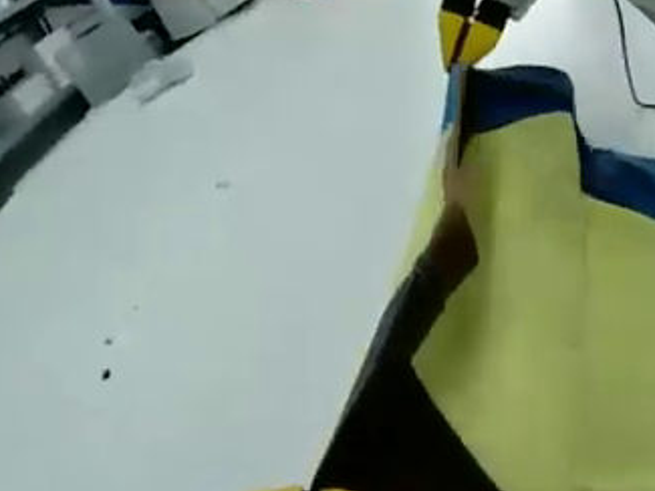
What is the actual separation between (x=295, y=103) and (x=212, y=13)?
97.5cm

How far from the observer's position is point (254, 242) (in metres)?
0.353

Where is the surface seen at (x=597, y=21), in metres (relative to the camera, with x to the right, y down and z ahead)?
(0.488, -0.425, 0.588)

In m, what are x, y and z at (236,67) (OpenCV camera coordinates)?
(-0.165, -0.338, 0.744)

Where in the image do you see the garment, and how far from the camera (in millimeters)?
[464,419], 182 millimeters

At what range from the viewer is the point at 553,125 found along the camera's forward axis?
0.269 m

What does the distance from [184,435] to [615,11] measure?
0.993m

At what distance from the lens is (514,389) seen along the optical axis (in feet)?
0.613

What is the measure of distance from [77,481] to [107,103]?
924 mm

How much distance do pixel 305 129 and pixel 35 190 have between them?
0.541m

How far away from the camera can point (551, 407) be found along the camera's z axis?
0.179 m

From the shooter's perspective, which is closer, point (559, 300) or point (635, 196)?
point (559, 300)

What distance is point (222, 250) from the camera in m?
0.358

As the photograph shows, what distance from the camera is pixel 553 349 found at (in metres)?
0.200

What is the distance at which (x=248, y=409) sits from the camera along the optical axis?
24.1 cm

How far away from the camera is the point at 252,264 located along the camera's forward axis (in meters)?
0.334

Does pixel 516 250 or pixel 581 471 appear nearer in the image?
pixel 581 471

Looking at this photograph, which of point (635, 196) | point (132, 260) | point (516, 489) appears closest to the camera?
point (516, 489)

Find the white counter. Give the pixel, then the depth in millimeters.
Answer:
(162, 318), 317 millimeters
